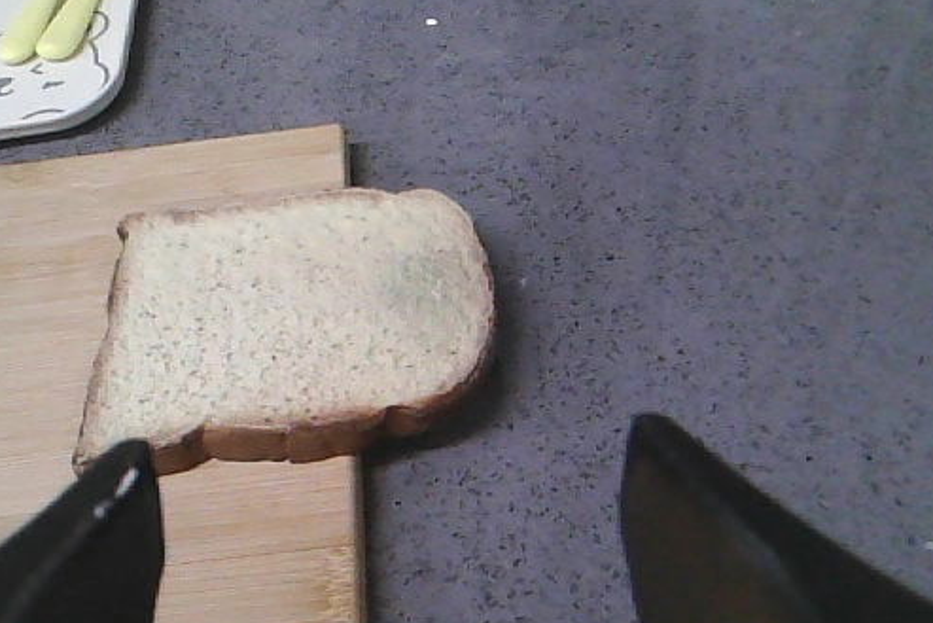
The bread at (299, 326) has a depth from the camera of 31.9 cm.
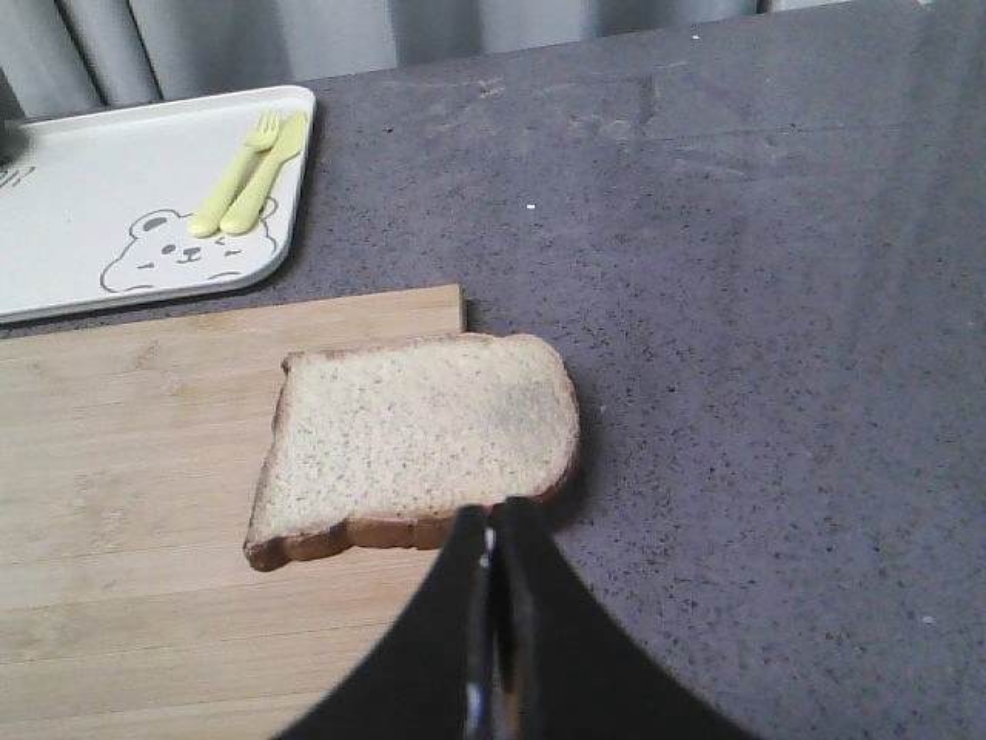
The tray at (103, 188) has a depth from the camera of 58.3 cm.
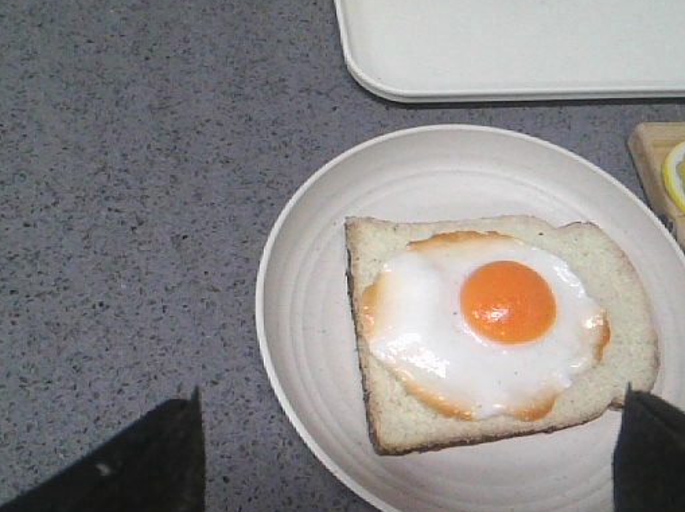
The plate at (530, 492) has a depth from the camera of 26.8 cm.
